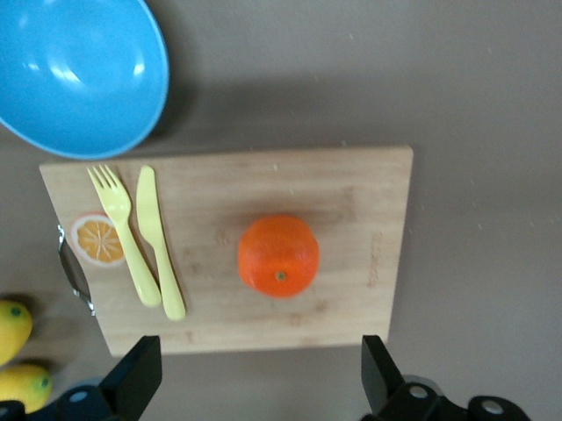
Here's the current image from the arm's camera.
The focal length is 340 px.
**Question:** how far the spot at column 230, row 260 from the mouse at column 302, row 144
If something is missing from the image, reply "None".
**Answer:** None

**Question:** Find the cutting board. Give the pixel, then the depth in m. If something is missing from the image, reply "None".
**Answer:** column 350, row 184, 0.314 metres

